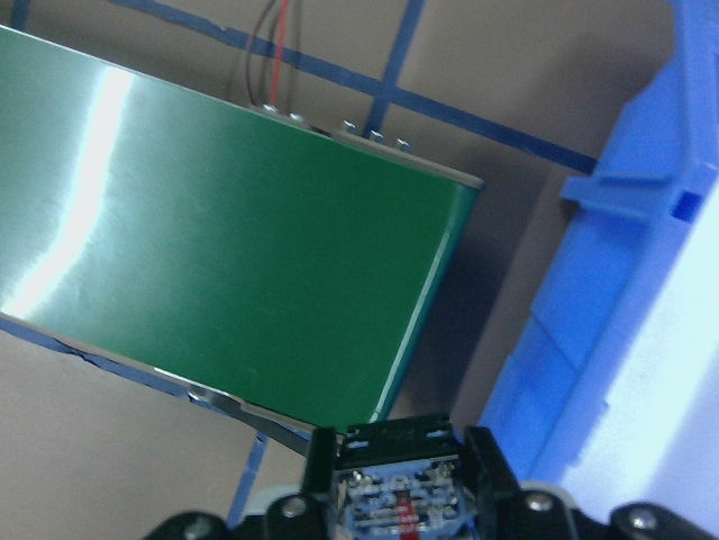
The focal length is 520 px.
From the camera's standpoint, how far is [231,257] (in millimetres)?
278

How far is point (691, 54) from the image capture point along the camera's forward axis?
221mm

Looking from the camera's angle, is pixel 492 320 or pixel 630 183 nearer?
pixel 630 183

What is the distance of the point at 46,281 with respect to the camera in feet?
0.948

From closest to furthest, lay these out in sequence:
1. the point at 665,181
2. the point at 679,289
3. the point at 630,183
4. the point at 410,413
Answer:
1. the point at 665,181
2. the point at 630,183
3. the point at 679,289
4. the point at 410,413

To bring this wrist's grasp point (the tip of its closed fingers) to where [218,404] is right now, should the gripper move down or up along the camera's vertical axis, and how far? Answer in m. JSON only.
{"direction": "down", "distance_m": 0.023}

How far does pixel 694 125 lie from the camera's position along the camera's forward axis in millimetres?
195

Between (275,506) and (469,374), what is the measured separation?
0.840 ft

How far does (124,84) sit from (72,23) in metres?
0.109

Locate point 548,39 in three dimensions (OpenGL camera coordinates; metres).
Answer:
(0.110, 0.135, -0.307)

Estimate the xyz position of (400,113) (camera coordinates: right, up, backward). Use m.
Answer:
(0.024, 0.097, -0.323)

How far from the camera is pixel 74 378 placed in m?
0.379

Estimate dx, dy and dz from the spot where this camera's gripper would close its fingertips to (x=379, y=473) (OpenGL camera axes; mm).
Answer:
(-7, 0, 11)

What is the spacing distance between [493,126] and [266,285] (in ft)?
0.548

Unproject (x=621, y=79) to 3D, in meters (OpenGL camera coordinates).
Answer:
(0.153, 0.112, -0.308)

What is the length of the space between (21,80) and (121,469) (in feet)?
0.904

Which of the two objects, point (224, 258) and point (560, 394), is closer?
point (560, 394)

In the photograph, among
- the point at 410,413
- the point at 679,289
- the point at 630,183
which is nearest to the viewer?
the point at 630,183

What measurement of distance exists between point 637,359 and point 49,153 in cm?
35.2

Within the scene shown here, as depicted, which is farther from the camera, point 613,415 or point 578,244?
point 613,415

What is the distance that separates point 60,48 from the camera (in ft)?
0.865

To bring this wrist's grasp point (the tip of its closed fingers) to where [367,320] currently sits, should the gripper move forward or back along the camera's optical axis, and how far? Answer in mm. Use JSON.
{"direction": "forward", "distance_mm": 118}

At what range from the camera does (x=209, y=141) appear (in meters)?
0.267

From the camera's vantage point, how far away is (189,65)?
328 millimetres

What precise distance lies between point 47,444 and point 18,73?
0.886 ft

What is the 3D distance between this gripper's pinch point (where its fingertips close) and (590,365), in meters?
0.090

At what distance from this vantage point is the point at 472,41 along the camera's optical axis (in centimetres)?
31.1
